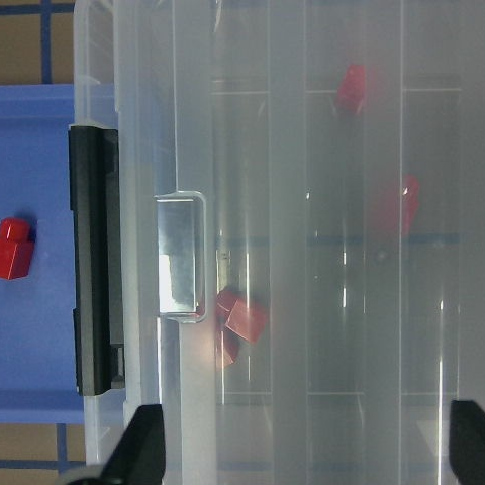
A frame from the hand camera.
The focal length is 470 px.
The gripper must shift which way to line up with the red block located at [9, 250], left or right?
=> left
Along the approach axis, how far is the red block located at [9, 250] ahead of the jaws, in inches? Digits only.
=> 11.5
